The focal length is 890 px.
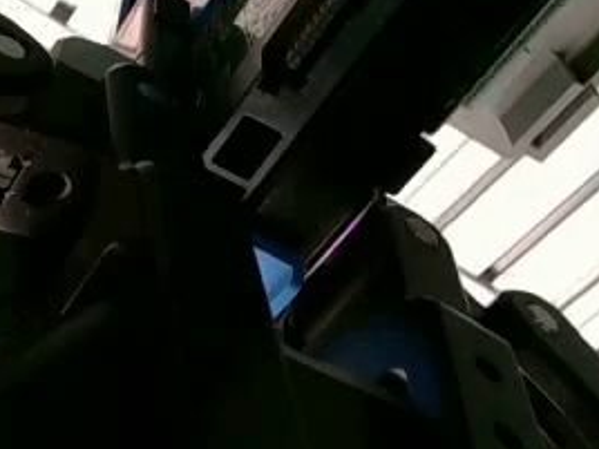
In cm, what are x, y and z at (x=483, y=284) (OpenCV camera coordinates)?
(8.8, 2.8, 45.9)

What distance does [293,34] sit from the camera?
0.374 ft

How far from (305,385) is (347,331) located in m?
0.033

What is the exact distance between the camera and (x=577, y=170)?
16.53 inches

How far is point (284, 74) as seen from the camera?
11.6 cm

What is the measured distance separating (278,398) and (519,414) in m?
0.031

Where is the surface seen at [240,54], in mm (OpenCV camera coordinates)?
(-8, -24, 122)

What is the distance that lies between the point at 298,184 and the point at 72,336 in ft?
0.162

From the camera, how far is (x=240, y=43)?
0.124 m

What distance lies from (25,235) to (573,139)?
0.339m

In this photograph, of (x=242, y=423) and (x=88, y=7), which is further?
(x=88, y=7)

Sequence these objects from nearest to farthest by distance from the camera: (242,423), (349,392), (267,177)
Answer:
(242,423) < (349,392) < (267,177)

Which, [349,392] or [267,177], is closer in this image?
[349,392]

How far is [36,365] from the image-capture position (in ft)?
0.251

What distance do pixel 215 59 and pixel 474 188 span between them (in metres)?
0.306

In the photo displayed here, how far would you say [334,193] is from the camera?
0.126m

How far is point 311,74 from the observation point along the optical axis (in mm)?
115

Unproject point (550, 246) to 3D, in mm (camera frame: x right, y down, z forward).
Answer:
(117, 9, 445)

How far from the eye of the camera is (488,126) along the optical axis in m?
0.391

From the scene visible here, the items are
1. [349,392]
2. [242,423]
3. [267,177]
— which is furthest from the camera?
[267,177]

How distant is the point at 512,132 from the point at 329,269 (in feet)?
0.864

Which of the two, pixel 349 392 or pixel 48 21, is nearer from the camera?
pixel 349 392

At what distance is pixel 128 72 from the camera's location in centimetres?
11.8
